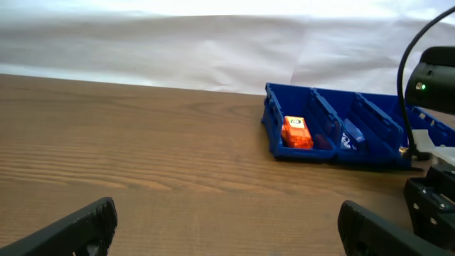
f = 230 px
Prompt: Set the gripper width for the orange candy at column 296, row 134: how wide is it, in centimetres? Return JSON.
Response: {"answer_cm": 4.7}

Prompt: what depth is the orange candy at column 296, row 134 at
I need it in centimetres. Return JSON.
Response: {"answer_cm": 38.9}

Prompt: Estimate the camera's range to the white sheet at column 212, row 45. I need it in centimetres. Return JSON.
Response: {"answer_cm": 55.8}

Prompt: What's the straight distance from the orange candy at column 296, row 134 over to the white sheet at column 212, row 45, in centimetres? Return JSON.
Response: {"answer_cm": 30.9}

